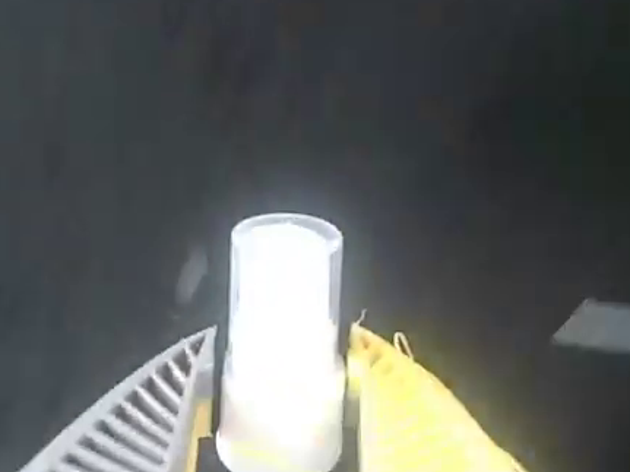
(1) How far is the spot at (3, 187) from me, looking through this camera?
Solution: 297 mm
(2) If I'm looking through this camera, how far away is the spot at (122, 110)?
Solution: 286 mm
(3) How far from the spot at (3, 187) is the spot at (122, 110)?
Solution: 66 mm
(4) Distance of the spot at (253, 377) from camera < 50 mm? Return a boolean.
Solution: false
